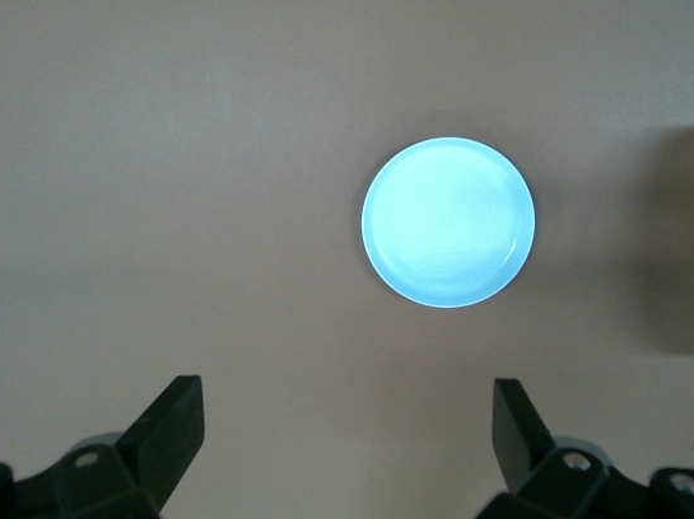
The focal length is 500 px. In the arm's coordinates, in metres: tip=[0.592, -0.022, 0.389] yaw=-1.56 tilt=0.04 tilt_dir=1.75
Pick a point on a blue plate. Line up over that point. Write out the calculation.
Blue plate: at (448, 223)
Spot straight below the gripper: (383, 242)
Offset right in the picture: about 0.071 m
Offset up in the picture: about 0.019 m
Picture right, in the arm's axes = (cos(yaw), sin(yaw)) = (cos(-1.56), sin(-1.56)) = (0.011, -1.000)
Picture up, in the arm's axes = (-sin(yaw), cos(yaw)) = (1.000, 0.011)
Move = offset right * picture right + offset up * picture up = 0.071 * (0.011, -1.000) + 0.019 * (1.000, 0.011) = (0.020, -0.071) m
New position = tip + move = (0.592, -0.022) + (0.020, -0.071) = (0.612, -0.093) m
Distance to move = sqrt(0.020^2 + (-0.071)^2) = 0.074 m
Lined up before the move (within 0.02 m)? 0.074 >= 0.02, so no
